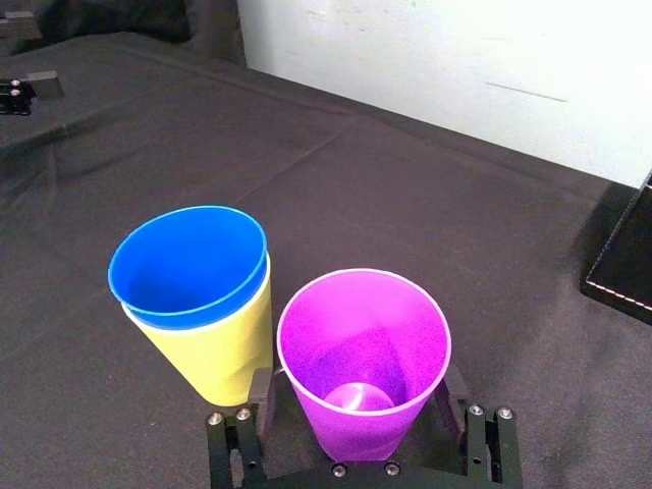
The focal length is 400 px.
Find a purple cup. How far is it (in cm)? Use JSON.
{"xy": [363, 336], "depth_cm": 19.0}
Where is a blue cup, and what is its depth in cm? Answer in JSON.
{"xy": [194, 264], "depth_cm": 19.9}
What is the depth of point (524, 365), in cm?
22.7
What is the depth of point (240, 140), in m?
0.423
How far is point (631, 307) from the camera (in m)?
0.244
